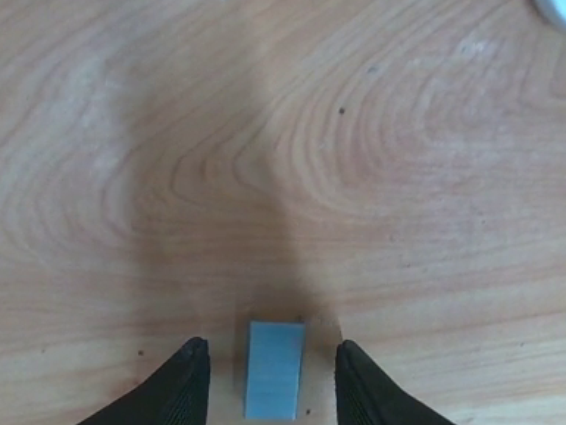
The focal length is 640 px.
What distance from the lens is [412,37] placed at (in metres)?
0.13

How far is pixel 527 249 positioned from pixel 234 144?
0.07 meters

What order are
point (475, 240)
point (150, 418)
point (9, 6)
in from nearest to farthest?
point (150, 418) < point (9, 6) < point (475, 240)

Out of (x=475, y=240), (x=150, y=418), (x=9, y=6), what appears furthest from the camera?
(x=475, y=240)

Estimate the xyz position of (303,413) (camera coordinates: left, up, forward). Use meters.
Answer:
(-0.005, -0.051, 0.157)

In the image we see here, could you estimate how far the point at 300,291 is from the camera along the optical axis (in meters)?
0.15

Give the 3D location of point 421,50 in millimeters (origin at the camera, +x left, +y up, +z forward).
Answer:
(-28, 32, 132)

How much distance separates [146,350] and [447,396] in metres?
0.08

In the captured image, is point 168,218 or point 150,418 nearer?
point 150,418

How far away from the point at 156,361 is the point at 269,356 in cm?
2.7

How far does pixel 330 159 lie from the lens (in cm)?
13.8

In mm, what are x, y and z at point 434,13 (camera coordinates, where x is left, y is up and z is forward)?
(-30, 39, 130)

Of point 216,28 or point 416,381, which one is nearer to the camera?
point 216,28

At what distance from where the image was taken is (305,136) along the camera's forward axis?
0.445 ft

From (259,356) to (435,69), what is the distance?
7.4 centimetres

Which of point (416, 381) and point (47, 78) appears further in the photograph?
point (416, 381)

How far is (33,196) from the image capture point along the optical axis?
13.6cm

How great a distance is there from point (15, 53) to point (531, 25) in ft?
0.34

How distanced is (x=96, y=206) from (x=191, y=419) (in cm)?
5.3

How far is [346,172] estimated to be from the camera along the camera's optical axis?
139 mm

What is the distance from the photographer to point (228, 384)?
0.501ft

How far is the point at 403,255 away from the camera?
145 mm

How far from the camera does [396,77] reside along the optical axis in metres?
0.13
